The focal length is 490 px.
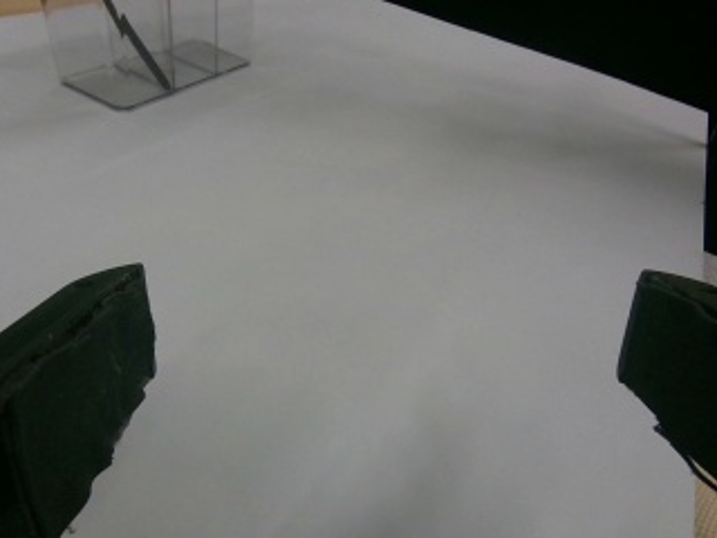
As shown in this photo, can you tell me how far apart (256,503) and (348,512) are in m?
0.027

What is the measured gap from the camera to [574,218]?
293 mm

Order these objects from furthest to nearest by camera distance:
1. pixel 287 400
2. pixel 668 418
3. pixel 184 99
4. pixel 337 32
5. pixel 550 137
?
pixel 337 32 > pixel 550 137 > pixel 184 99 > pixel 287 400 > pixel 668 418

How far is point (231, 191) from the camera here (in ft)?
0.817

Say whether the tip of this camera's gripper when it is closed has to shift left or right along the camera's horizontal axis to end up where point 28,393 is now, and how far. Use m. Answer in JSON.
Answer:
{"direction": "left", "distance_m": 0.043}

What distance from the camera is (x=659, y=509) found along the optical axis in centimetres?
16.4

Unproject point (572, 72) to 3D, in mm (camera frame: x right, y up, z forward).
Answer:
(220, 202, 508)

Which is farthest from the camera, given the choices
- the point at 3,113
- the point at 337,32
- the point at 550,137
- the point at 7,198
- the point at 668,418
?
the point at 337,32

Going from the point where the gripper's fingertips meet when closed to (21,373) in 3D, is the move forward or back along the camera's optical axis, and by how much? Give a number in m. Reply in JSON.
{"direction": "back", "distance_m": 0.059}

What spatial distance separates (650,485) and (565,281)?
103 millimetres

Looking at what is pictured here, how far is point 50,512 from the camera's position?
0.190 ft

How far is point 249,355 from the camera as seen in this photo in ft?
0.583

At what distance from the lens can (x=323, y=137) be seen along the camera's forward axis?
30.9 cm

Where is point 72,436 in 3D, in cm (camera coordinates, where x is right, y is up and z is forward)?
(-3.8, -2.2, 6.3)

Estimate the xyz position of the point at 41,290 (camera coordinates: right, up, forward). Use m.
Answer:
(-0.121, -0.008, 0.181)

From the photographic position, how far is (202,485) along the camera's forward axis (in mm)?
141

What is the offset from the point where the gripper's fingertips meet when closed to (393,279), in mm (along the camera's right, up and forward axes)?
(10, 3, 110)

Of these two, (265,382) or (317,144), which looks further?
(317,144)

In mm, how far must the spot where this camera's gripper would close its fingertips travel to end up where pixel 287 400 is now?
72

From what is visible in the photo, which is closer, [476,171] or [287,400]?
[287,400]

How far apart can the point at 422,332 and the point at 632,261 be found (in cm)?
14.6

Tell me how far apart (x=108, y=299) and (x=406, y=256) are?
17.5 cm

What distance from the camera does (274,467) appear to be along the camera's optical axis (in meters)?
0.149

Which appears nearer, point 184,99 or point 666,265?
point 666,265

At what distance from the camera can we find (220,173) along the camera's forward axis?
0.851ft

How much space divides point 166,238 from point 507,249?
0.169m

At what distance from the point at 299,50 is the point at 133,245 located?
27.7 cm
